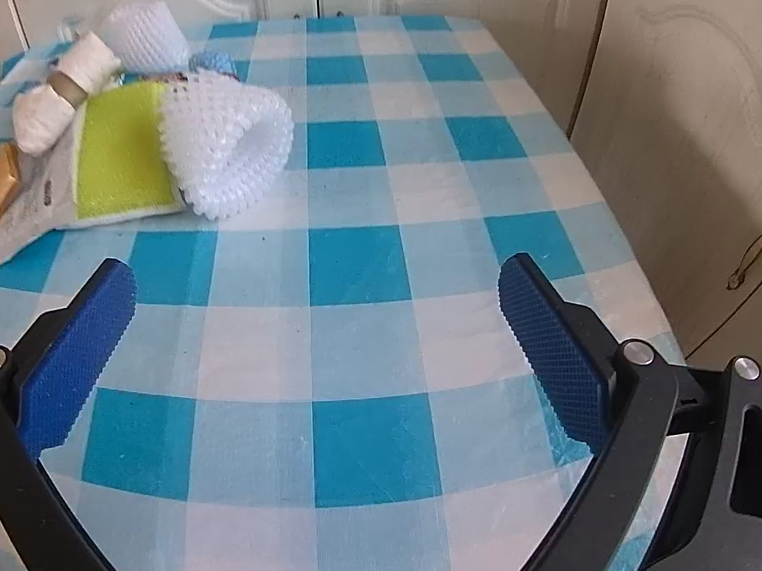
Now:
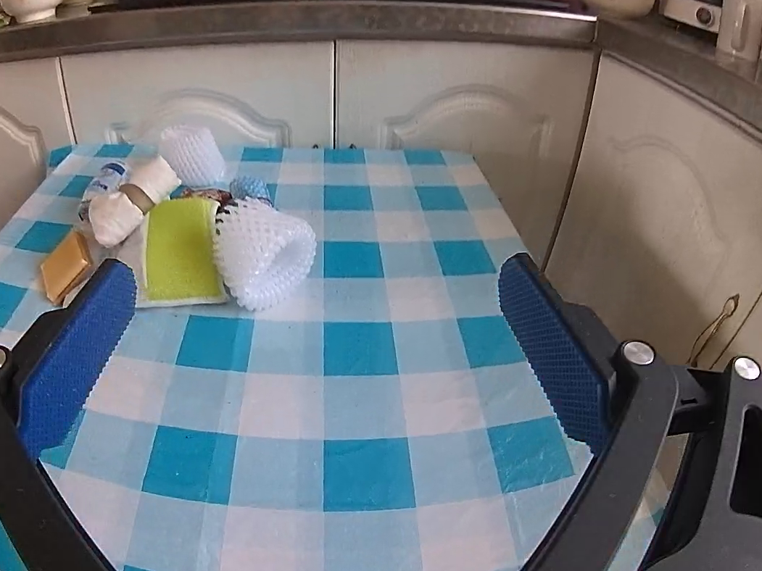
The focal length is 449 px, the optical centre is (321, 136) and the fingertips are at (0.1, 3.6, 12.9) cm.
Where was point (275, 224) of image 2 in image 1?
[235, 99]
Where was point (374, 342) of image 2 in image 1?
[375, 254]
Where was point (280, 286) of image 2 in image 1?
[249, 184]
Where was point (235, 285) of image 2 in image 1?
[188, 186]
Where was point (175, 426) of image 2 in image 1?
[118, 389]
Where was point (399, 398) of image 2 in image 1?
[414, 335]
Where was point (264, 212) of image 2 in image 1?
[222, 85]
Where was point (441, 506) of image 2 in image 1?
[475, 491]
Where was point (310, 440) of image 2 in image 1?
[294, 402]
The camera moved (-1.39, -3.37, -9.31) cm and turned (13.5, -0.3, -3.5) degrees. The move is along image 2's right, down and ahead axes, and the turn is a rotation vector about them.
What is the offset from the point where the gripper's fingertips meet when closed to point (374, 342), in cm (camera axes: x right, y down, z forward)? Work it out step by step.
Match in image 1: (375, 254)
Lens distortion: too large to triangulate
Depth by eye ~ 32.8 cm
Right of the camera ~ 4.2 cm
Down from the camera ~ 16.4 cm
From the fingertips = (right, down, depth) - fingertips = (4.2, 16.4, 32.8) - (0.1, 3.6, 12.9) = (4.1, 12.8, 19.9) cm
Would closing now pinch that exact spot? no
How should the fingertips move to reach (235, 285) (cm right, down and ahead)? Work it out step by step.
Match in image 1: (188, 186)
Lens distortion: small
Without the rotation = (188, 186) rotated by (-13.5, 0.3, 3.5) degrees = (177, 289)
Disparity in x = 177 - 235 = -58 px
Pixels from centre = 177 - 321 = -144 px
Depth = (focal length * move right - pixels from centre * move ahead) / disparity = (449 * (-1.39) - (-144) * (-9.31)) / (-58) = (-624.11 - 1340.64) / (-58) = -1964.75 / (-58) = 33.9 cm
Right of the camera ~ -6.8 cm
Down from the camera ~ 11.9 cm
From the fingertips = (right, down, depth) - fingertips = (-6.8, 11.9, 33.9) - (0.1, 3.6, 12.9) = (-6.9, 8.3, 21.0) cm
Would closing now pinch that exact spot? no
